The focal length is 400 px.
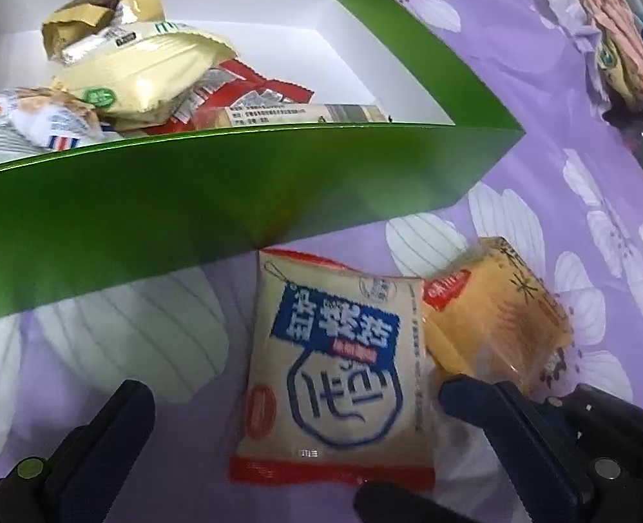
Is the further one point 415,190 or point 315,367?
point 415,190

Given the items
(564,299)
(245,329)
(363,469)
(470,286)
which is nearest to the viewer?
(363,469)

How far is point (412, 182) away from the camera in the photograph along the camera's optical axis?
17.9 centimetres

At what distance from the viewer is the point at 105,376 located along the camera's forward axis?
0.372 feet

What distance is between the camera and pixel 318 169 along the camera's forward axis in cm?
13.0

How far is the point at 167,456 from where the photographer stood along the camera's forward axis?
0.355ft

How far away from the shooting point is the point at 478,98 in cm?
20.9

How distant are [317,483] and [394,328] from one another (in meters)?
0.07

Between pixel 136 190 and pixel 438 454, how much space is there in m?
0.15

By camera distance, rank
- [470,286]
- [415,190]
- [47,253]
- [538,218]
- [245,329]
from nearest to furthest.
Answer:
[47,253]
[245,329]
[470,286]
[415,190]
[538,218]

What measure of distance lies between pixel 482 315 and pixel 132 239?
0.468 ft

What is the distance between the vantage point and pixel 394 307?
156 millimetres

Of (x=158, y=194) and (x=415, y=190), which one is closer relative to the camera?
(x=158, y=194)

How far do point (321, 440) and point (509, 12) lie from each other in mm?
613

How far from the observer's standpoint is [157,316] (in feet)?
0.44

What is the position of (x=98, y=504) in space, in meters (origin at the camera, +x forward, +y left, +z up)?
(0.067, 0.050, -0.054)

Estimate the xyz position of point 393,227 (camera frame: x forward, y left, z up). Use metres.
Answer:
(0.209, -0.038, 0.018)

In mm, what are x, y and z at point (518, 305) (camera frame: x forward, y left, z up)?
(174, -95, -21)

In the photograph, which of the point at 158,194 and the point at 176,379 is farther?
the point at 176,379

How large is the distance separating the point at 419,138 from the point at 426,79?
121 mm

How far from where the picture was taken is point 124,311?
12.8 centimetres

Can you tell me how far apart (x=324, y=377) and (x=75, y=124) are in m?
0.12

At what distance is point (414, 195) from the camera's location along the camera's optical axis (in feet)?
0.64
